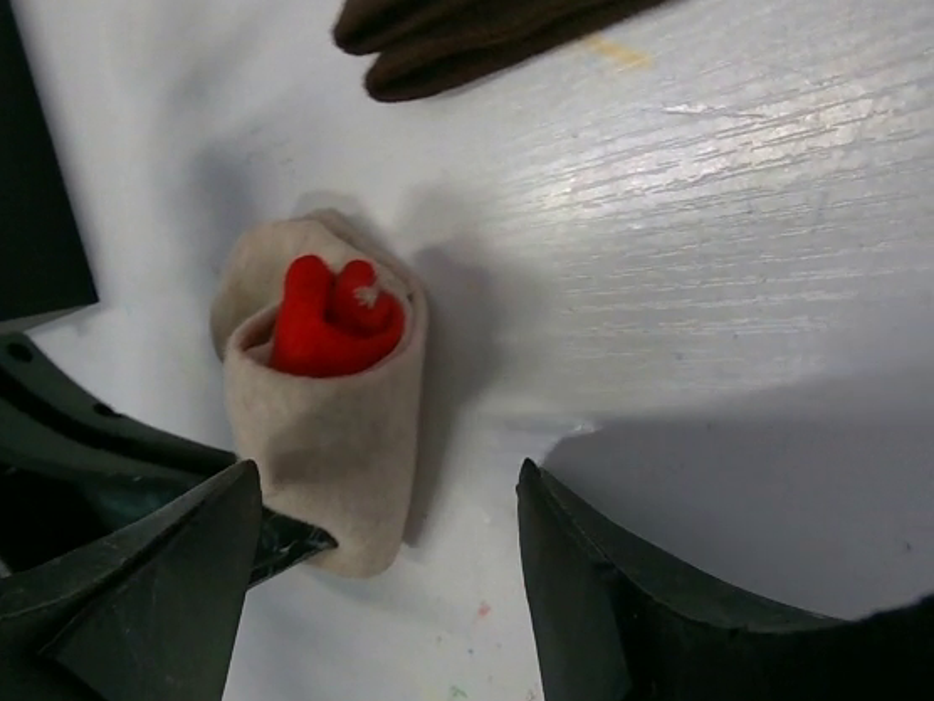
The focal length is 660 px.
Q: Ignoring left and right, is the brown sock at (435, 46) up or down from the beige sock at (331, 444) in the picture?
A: Up
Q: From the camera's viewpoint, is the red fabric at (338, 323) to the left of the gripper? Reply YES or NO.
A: YES
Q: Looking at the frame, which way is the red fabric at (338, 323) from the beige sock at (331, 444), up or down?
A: Up
